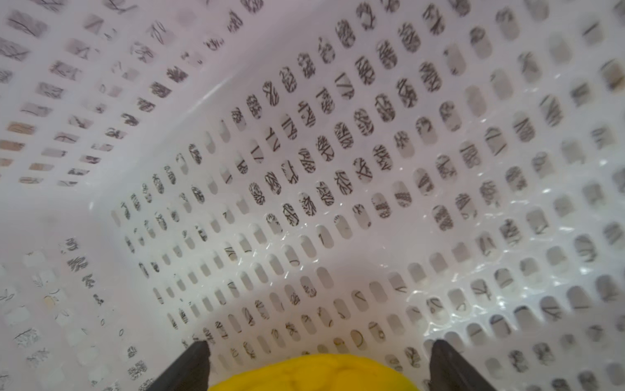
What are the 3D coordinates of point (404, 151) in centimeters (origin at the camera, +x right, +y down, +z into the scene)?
(3.9, -1.7, 11.6)

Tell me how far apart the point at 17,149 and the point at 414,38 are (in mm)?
164

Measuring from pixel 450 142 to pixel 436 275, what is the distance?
0.054 meters

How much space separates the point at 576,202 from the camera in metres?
0.101

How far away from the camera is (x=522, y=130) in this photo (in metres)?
0.103

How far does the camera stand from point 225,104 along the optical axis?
136mm

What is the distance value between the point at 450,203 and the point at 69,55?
0.147 meters

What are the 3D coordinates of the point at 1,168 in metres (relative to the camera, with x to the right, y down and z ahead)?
(-0.129, -0.010, 0.119)

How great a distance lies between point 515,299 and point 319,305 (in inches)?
3.37

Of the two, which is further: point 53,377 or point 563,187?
point 53,377

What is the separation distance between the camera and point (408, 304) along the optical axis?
12.5cm

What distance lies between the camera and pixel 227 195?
14.4 centimetres

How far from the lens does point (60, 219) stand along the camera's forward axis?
0.512 feet

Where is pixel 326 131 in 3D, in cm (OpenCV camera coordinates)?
(0.6, -2.7, 12.4)

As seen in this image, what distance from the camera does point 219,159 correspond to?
142mm

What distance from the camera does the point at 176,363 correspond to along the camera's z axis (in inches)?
3.22

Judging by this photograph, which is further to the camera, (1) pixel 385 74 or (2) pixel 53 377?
(2) pixel 53 377

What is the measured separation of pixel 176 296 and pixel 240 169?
8.4cm

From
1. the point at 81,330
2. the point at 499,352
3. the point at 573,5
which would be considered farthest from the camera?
the point at 81,330

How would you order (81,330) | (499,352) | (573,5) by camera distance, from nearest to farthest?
(573,5)
(499,352)
(81,330)

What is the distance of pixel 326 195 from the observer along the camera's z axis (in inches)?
5.06

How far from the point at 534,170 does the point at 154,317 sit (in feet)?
0.685

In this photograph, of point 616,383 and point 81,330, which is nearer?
point 616,383
